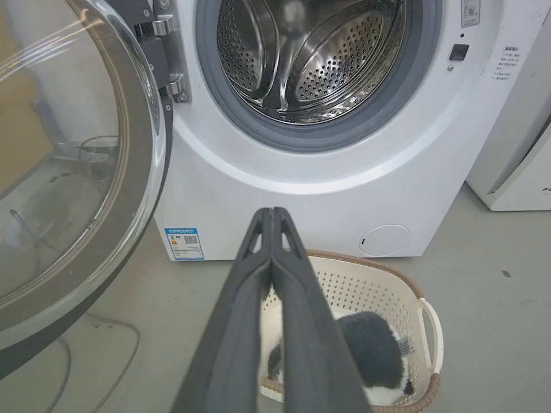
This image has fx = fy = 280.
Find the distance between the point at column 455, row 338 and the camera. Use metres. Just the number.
0.565
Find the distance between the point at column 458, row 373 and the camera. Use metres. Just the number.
0.514
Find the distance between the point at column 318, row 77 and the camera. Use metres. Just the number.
0.727
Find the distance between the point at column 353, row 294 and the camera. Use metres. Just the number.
0.569
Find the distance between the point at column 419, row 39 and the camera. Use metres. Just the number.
0.384
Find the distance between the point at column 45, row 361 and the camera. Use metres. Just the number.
0.536
